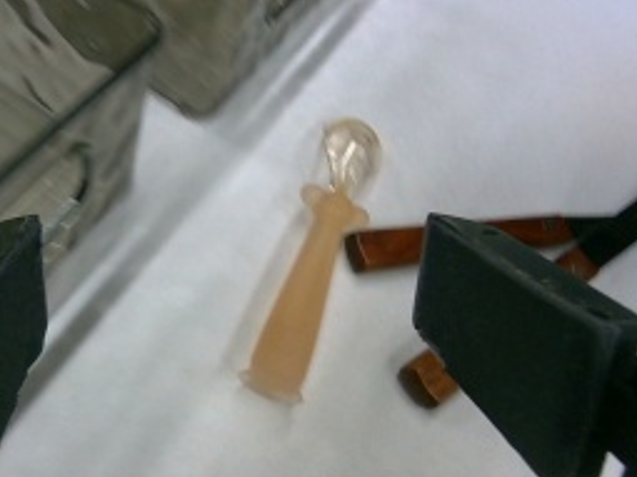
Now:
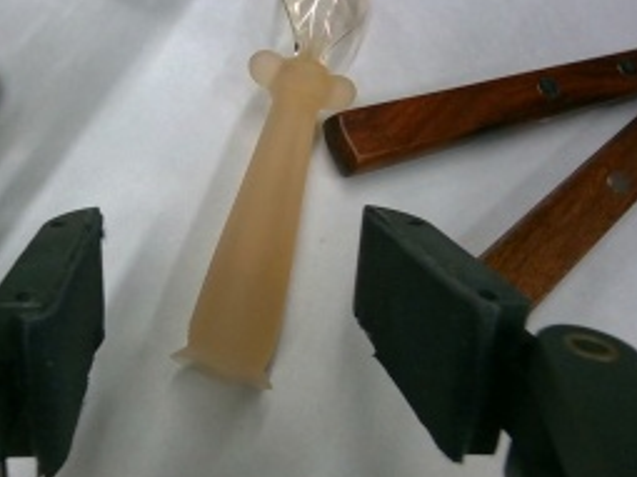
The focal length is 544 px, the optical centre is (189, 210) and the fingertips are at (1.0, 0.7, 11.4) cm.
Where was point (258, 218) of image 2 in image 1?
[300, 292]
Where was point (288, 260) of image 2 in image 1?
[317, 323]
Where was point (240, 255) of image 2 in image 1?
[288, 315]
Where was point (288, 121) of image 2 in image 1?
[324, 232]
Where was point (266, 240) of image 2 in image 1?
[304, 308]
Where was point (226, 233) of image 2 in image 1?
[279, 299]
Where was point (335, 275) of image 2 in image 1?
[344, 339]
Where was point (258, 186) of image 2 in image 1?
[302, 271]
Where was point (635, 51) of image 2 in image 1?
[556, 214]
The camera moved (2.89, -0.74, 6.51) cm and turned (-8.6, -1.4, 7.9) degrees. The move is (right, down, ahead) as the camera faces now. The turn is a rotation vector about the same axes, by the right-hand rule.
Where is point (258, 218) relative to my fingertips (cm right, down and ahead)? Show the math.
Same point in image 1: (300, 292)
Lens distortion: small
Without the rotation = (300, 292) rotated by (8.6, 1.4, -7.9) degrees = (317, 193)
Shift in x = 317 - 258 = 59 px
Pixels from centre = 317 - 189 = 128 px
Depth = (focal length × move right - pixels from centre × move ahead) / shift = (544 × 2.89 - 128 × 6.51) / 59 = (1572.16 - 833.28) / 59 = 738.88 / 59 = 12.5 cm
Right of the camera = (x - centre x) × depth / focal length = (258 - 189) × 12.5 / 544 = 1.6 cm
Down from the camera = (y - centre y) × depth / focal length = (218 - 210) × 12.5 / 544 = 0.2 cm
Offset = (right, down, depth) - fingertips = (1.6, 0.2, 12.5) - (1.0, 0.7, 11.4) = (0.6, -0.5, 1.1) cm
Between the fingers? maybe
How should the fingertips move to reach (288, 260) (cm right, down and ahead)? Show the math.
Same point in image 1: (317, 323)
Lens distortion: small
Without the rotation = (317, 323) rotated by (8.6, 1.4, -7.9) degrees = (337, 221)
Shift in x = 337 - 288 = 49 px
Pixels from centre = 337 - 189 = 148 px
Depth = (focal length × move right - pixels from centre × move ahead) / shift = (544 × 2.89 - 148 × 6.51) / 49 = (1572.16 - 963.48) / 49 = 608.68 / 49 = 12.4 cm
Right of the camera = (x - centre x) × depth / focal length = (288 - 189) × 12.4 / 544 = 2.3 cm
Down from the camera = (y - centre y) × depth / focal length = (260 - 210) × 12.4 / 544 = 1.1 cm
Offset = (right, down, depth) - fingertips = (2.3, 1.1, 12.4) - (1.0, 0.7, 11.4) = (1.3, 0.4, 1.0) cm
Between the fingers? maybe
